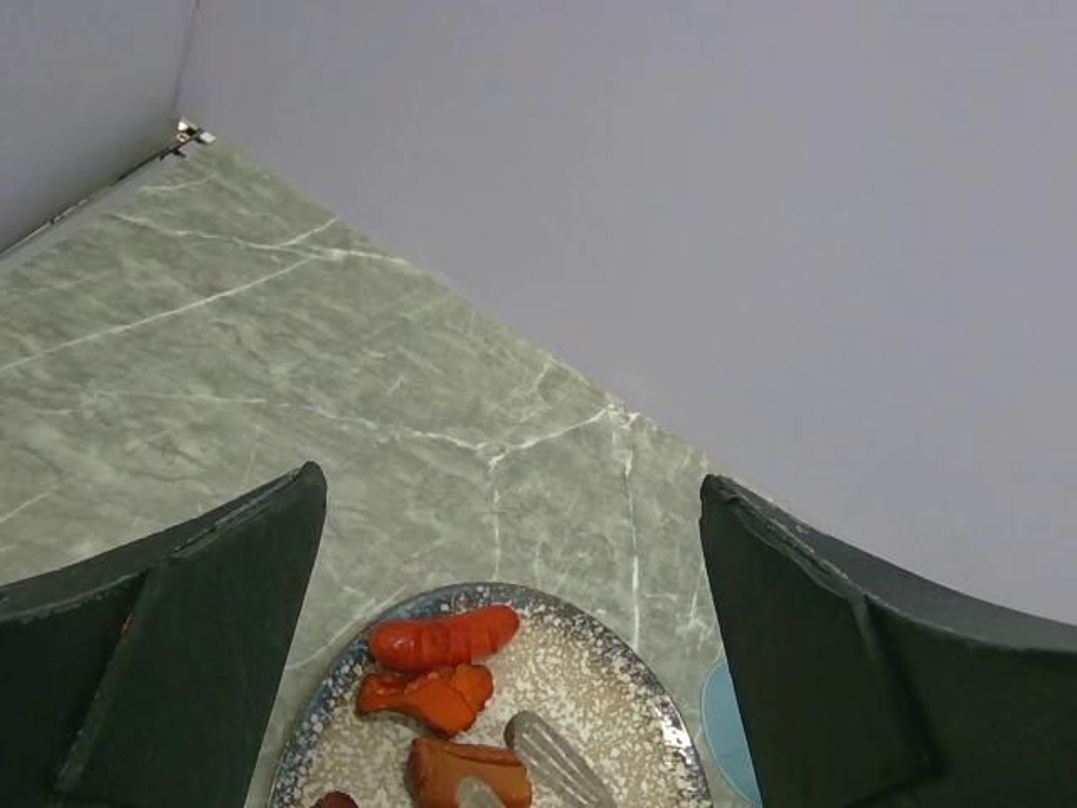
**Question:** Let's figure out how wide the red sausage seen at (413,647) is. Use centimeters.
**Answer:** 2.4 cm

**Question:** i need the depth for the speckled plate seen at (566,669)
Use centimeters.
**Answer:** 42.7 cm

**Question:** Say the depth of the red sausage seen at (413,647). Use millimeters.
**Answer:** 349 mm

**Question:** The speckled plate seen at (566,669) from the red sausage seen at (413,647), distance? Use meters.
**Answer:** 0.123 m

